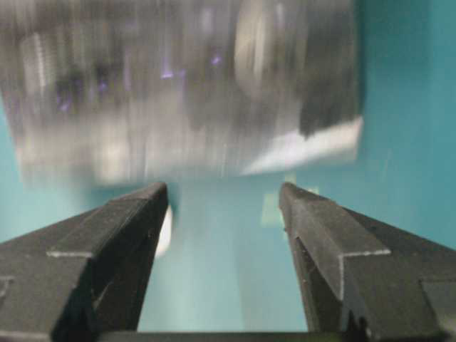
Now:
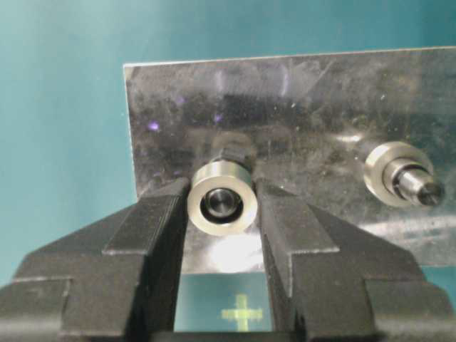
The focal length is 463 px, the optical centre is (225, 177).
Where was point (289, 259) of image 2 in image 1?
on the gripper
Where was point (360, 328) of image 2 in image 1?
on the gripper
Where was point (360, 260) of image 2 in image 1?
on the gripper
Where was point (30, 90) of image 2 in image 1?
out of view
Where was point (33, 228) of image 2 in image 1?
out of view
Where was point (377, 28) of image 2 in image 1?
out of view
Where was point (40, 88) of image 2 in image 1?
out of view
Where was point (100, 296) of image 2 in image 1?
on the gripper
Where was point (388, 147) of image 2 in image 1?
out of view
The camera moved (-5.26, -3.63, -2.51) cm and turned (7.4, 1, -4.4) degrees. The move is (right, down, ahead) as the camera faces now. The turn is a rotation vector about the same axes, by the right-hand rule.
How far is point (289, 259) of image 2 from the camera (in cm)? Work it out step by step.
Same point in image 1: it moves with the camera, so can't triangulate
Estimated depth ≈ 9.8 cm
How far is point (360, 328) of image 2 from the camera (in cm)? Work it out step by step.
Same point in image 1: it moves with the camera, so can't triangulate
Estimated depth ≈ 7.8 cm
